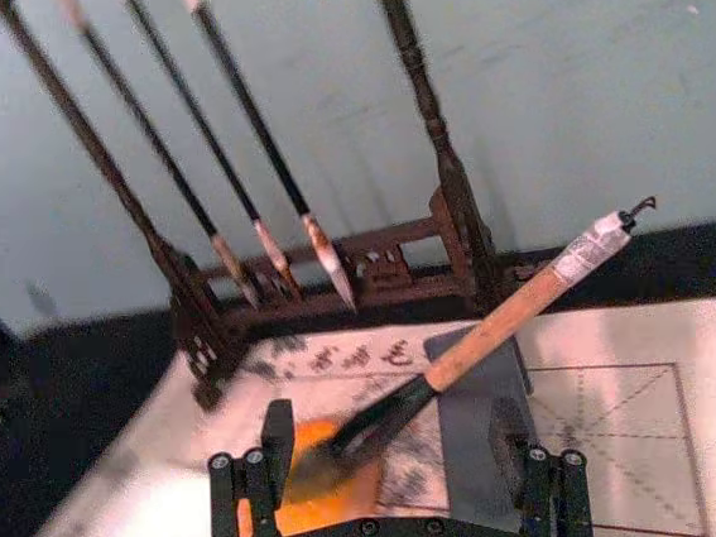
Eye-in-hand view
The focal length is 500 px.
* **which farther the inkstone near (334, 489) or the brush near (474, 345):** the inkstone
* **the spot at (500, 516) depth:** 0.184 m
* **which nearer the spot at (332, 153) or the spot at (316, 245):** the spot at (316, 245)
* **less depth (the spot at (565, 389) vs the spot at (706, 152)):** the spot at (565, 389)
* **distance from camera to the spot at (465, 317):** 0.387 m
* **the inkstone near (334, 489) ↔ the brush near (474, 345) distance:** 0.116 m
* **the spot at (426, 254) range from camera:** 0.471 m
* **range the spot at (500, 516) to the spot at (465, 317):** 0.212 m
